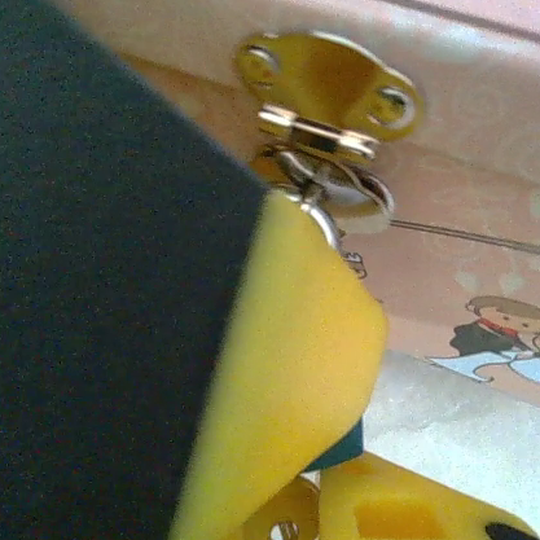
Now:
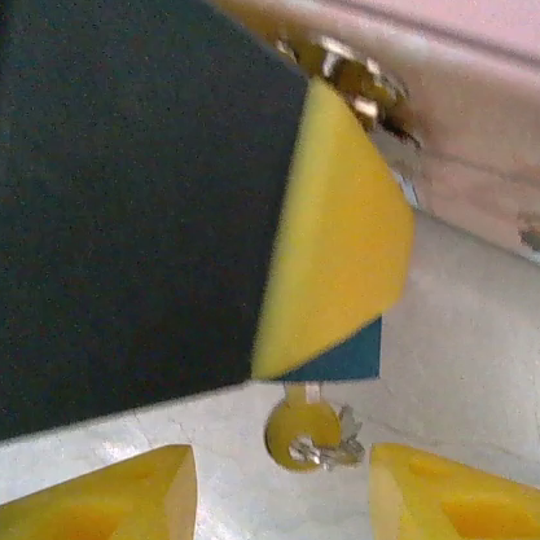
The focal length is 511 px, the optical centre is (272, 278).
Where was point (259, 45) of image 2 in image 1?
moved
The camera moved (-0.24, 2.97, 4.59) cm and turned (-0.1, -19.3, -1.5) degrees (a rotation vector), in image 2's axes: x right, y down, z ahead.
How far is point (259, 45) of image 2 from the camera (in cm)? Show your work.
Same point in image 1: it moved, so can't triangulate
Depth by eye ≈ 5.6 cm
